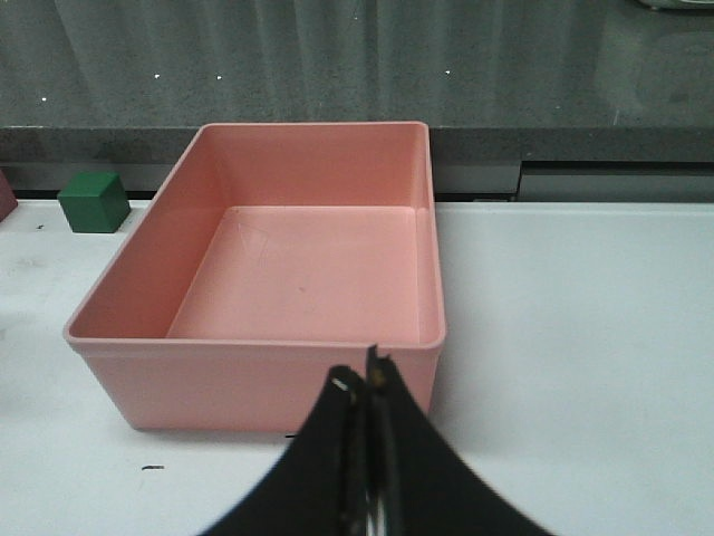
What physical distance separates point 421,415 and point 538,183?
572 mm

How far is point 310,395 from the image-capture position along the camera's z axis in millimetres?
363

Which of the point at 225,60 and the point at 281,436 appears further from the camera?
the point at 225,60

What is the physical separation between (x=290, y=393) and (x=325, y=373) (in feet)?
0.11

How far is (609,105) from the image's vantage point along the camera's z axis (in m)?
0.60

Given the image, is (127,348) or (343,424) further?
(127,348)

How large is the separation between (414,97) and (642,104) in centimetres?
24.5

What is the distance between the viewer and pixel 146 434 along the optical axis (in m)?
0.41

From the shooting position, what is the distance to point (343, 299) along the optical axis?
0.50 metres

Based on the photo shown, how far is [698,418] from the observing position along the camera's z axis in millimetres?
396

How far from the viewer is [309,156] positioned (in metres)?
0.59

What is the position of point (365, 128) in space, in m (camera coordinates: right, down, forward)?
(0.012, -0.130, 0.566)

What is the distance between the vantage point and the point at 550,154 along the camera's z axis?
1.907 feet

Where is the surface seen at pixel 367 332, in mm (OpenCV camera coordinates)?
(12, 66, 471)

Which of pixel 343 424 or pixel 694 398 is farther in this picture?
pixel 694 398

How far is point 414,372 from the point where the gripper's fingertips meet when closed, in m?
0.23

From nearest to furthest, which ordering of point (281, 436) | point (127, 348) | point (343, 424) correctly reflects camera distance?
point (343, 424), point (127, 348), point (281, 436)

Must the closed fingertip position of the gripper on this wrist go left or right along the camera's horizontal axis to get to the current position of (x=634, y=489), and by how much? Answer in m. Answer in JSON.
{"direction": "right", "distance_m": 0.177}

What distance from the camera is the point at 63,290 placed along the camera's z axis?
538 millimetres

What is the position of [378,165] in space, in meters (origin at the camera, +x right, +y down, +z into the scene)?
(0.027, -0.096, 0.590)

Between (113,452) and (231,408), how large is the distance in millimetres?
96

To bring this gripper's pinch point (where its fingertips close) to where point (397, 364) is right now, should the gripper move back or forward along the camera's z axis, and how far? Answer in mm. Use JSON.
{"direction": "forward", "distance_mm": 218}

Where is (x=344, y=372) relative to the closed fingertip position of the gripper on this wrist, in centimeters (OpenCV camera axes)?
(-0.5, -0.9, -0.9)

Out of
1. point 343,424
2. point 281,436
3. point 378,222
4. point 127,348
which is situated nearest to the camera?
point 343,424

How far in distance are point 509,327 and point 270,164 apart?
0.992ft

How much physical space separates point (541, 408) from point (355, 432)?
359 mm

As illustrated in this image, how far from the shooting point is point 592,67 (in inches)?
26.98
